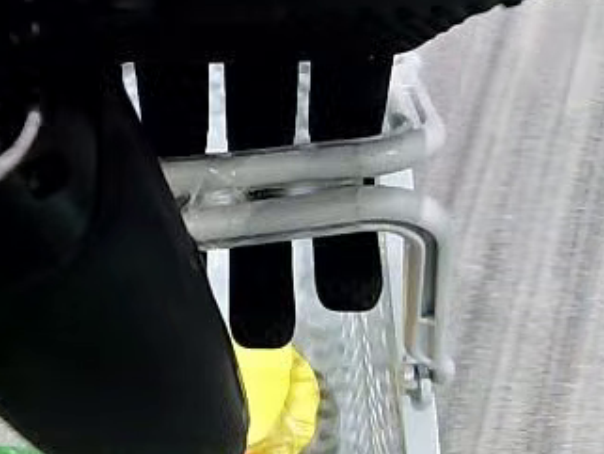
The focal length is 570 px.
more remote of point column 253, row 196 and point column 106, row 407: point column 253, row 196
excess range of point column 369, row 196 relative to point column 57, row 375 (mm): 34
farther one between point column 565, row 345 and point column 445, row 85: point column 445, row 85
3D distance between point column 369, row 196 and point column 70, row 178 (mm): 56
point column 70, row 178 depth estimate (mm): 54
3D dist point column 253, row 196 to point column 57, row 375 (mm): 43
